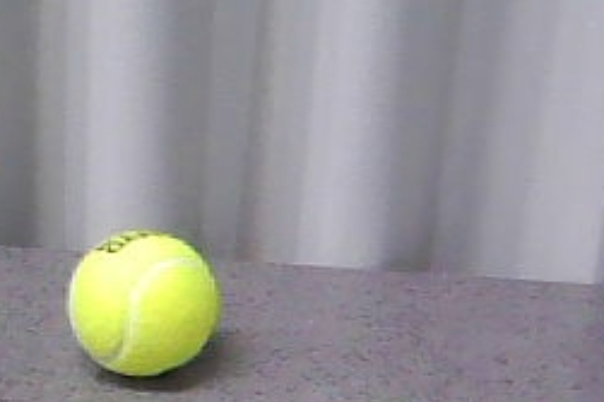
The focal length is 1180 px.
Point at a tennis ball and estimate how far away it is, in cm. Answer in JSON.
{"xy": [143, 304], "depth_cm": 51.4}
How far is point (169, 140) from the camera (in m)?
0.682
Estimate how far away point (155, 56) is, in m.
0.661
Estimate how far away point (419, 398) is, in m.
0.547
